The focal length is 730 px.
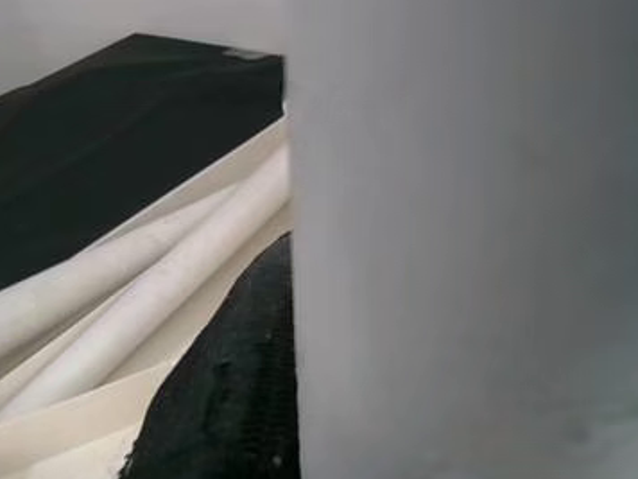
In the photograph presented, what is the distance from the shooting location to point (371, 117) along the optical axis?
5.4 centimetres

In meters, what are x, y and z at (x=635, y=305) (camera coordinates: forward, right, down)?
(0.053, 0.024, 0.005)

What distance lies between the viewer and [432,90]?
5.0 centimetres

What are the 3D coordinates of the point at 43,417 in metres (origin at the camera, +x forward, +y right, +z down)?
(0.383, -0.133, 0.086)

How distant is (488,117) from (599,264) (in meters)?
0.01

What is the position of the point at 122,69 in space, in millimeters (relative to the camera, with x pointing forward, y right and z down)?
(821, -216, -189)

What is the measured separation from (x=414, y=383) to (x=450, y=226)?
0.048 feet

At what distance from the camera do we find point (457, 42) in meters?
0.05

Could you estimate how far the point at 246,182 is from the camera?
1.691 ft

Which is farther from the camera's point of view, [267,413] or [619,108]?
[267,413]

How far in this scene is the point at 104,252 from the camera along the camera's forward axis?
18.54 inches

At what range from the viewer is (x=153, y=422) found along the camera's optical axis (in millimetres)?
68

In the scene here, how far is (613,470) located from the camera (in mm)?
61

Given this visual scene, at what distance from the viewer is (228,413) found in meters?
0.07

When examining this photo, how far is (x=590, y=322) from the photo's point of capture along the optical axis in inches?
2.11

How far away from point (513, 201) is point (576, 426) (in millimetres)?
21

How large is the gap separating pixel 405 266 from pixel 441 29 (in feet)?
0.06
